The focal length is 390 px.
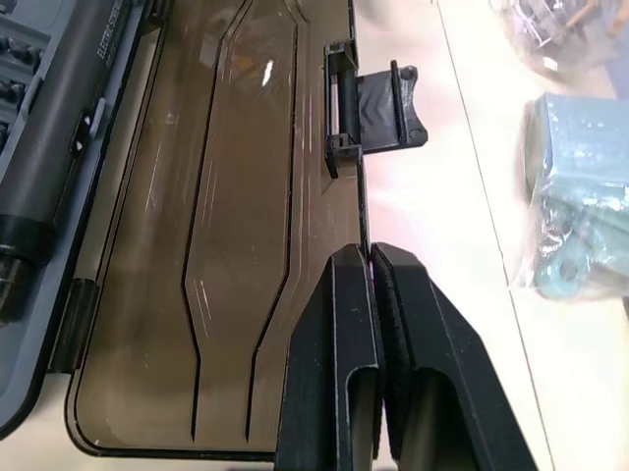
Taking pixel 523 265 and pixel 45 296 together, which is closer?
pixel 45 296

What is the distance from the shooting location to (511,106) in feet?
1.194

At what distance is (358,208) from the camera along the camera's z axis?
0.374 feet

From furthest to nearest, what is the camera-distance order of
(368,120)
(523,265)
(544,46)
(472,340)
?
(544,46)
(523,265)
(368,120)
(472,340)

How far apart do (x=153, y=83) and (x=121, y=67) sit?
0.059 ft

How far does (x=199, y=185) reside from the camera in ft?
0.522

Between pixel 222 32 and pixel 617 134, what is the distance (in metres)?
0.331

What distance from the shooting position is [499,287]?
0.280m

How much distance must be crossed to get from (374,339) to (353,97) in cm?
9.2

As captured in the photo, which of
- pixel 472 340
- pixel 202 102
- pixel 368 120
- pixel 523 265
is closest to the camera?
pixel 472 340

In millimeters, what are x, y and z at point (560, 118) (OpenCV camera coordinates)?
(214, -100, 327)

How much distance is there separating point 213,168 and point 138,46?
0.253ft

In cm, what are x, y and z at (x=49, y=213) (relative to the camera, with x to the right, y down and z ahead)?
(-9.3, -0.8, 13.8)

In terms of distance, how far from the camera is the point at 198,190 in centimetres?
15.8

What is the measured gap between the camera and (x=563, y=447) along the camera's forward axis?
0.255 meters

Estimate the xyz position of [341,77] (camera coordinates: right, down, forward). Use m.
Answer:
(0.011, -0.054, 0.132)

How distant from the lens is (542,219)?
0.300m

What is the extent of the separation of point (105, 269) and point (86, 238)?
0.56 inches

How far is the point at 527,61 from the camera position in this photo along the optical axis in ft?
1.311

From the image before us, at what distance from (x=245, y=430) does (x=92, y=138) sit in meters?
0.124

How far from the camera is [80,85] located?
156 mm

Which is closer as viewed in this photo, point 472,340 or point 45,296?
point 472,340

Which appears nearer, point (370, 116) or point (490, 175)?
point (370, 116)
